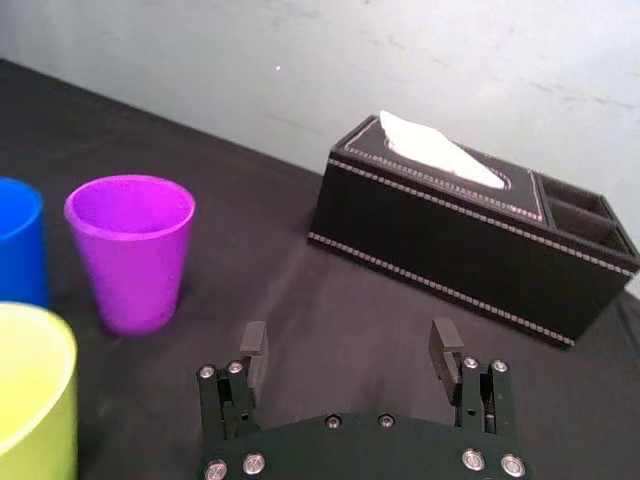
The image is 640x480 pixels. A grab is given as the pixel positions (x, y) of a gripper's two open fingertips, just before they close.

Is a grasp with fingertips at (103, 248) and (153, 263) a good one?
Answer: No

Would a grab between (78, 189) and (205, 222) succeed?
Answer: No

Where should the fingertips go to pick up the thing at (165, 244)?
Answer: [[49, 251], [210, 242]]

